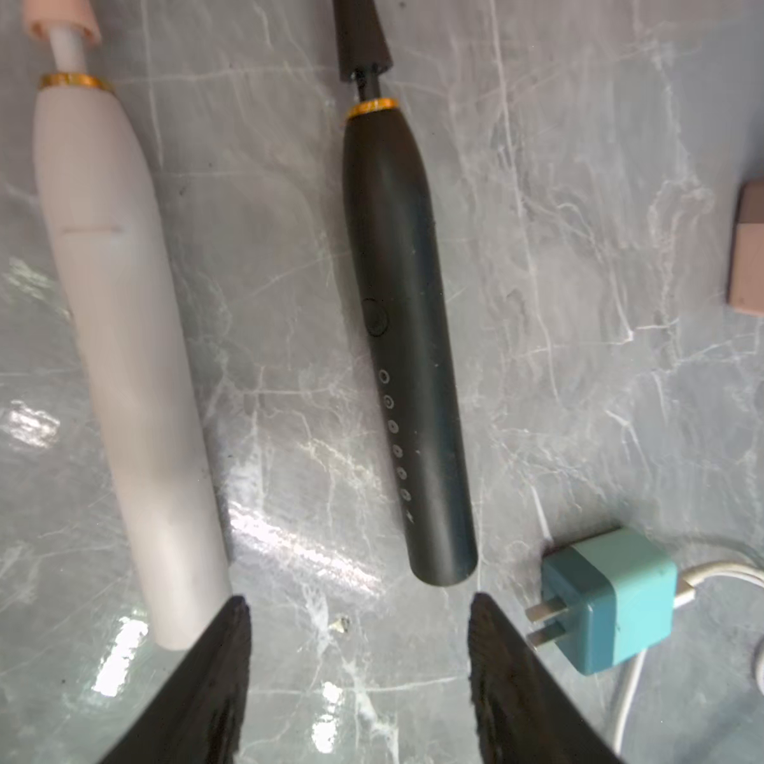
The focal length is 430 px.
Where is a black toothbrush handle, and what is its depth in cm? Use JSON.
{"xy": [390, 221], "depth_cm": 10.9}
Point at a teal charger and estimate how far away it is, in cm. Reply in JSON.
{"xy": [607, 579], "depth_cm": 16.6}
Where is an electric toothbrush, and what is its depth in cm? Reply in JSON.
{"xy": [93, 176], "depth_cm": 9.1}
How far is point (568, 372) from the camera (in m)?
0.16
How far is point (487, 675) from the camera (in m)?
0.09
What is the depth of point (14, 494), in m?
0.12
